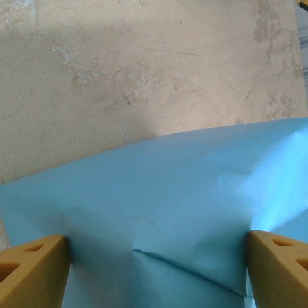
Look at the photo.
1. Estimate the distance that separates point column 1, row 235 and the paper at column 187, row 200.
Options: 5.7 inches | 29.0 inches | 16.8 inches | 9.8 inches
5.7 inches
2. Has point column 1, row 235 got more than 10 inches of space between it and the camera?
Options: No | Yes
No
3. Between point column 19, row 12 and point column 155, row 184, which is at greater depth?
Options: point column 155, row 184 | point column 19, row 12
point column 19, row 12
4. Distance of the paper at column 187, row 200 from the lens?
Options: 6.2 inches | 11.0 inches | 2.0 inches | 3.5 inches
3.5 inches
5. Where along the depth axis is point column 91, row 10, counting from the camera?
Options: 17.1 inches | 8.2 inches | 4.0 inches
8.2 inches
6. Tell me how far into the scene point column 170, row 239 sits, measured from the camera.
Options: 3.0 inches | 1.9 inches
3.0 inches
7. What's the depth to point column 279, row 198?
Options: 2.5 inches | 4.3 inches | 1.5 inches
4.3 inches
